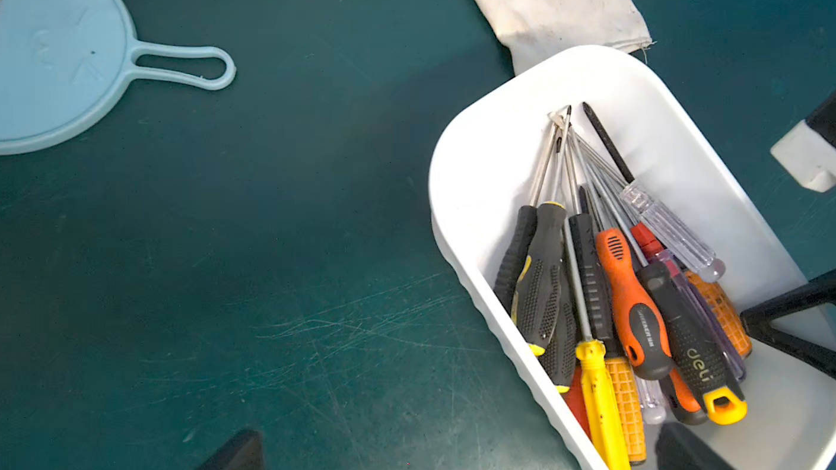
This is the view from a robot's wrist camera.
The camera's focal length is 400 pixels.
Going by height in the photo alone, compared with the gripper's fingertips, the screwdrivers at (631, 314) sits higher.
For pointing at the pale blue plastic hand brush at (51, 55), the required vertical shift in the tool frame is up.
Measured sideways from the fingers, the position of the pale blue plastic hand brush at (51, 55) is 0.22 m to the left.
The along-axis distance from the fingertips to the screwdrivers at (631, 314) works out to 0.11 m.
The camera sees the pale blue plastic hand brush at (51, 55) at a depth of 0.22 m.
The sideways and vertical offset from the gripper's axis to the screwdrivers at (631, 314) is 0.10 m to the right and 0.08 m down.
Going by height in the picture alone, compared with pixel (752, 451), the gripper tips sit higher.
